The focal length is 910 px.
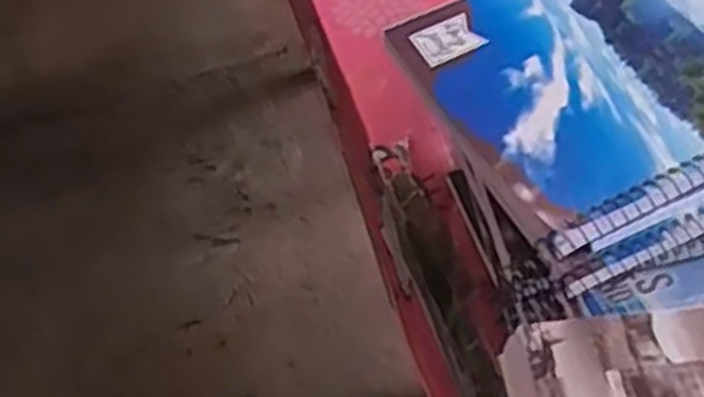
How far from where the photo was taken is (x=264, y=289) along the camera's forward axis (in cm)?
153.3

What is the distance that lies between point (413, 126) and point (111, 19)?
130.6cm

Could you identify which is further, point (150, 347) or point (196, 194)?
point (196, 194)

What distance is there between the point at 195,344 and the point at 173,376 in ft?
0.19

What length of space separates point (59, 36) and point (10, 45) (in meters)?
0.09

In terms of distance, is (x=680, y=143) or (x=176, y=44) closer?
(x=680, y=143)

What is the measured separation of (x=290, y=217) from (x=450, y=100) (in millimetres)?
1246

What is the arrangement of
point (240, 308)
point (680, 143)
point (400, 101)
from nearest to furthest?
point (680, 143) < point (400, 101) < point (240, 308)

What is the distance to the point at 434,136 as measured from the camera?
1.678ft

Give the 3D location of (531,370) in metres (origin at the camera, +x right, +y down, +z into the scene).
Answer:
(0.056, 0.054, 0.284)

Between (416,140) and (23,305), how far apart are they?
133.9 cm

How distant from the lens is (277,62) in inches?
76.14

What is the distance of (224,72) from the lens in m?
1.93

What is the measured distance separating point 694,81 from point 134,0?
1.44 metres

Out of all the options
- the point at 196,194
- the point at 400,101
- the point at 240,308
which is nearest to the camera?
the point at 400,101

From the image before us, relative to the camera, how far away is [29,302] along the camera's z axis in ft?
5.54

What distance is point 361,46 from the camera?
0.59 meters

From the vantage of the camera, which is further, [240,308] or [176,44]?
[176,44]

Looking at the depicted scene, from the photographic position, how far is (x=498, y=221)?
39.8 cm

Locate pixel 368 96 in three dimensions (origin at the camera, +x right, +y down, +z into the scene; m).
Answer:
(0.010, -0.061, 0.544)

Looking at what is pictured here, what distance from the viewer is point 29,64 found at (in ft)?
5.74

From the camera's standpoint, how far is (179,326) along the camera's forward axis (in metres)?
1.53

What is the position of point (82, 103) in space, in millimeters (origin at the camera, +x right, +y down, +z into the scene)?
(-525, -189, 1856)
